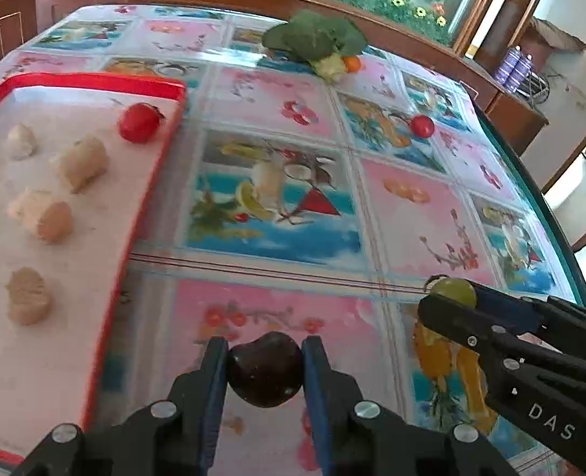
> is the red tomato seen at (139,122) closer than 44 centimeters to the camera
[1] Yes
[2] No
1
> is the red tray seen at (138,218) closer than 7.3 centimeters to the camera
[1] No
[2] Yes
1
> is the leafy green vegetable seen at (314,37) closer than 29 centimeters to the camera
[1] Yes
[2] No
2
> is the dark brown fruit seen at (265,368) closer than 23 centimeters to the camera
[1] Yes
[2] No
1
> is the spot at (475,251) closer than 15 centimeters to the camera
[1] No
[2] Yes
1
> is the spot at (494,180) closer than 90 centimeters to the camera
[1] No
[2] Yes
2
